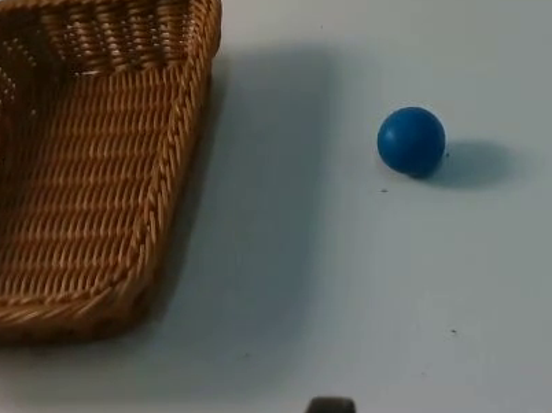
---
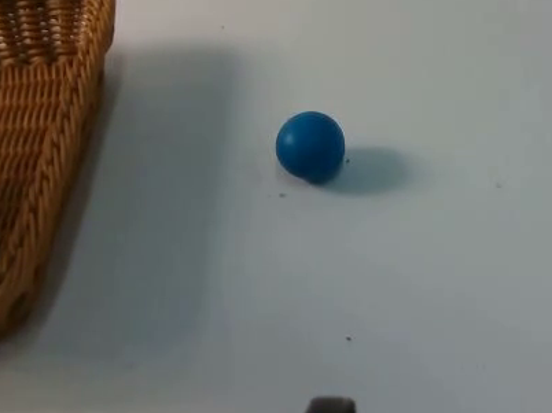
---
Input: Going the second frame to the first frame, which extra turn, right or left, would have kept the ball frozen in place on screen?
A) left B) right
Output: B
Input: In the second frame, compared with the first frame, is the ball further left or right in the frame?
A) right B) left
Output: B
